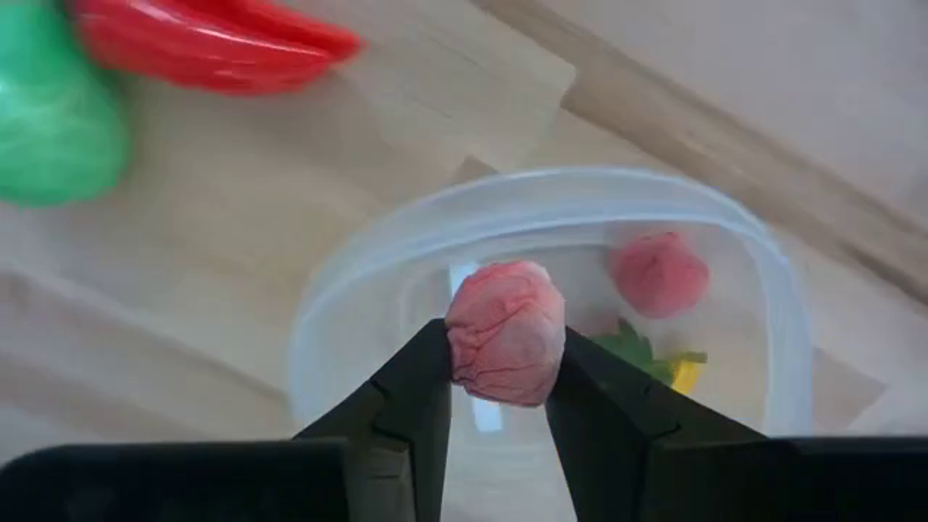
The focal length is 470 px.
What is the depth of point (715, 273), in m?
0.189
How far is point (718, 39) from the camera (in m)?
0.155
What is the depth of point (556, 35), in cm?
15.6
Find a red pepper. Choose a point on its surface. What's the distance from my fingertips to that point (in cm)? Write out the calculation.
Where the fingertips would meet: at (505, 342), depth: about 10.9 cm
Red pepper: at (226, 45), depth: about 13.9 cm
Forward = object depth - fingertip depth = 13.9 - 10.9 = 3.0 cm
Right of the fingertips: about -8.0 cm
Down from the fingertips: about -8.3 cm
Straight-line distance = sqrt(forward^2 + right^2 + down^2) = sqrt(3.0^2 + (-8.0)^2 + (-8.3)^2) = 11.9 cm
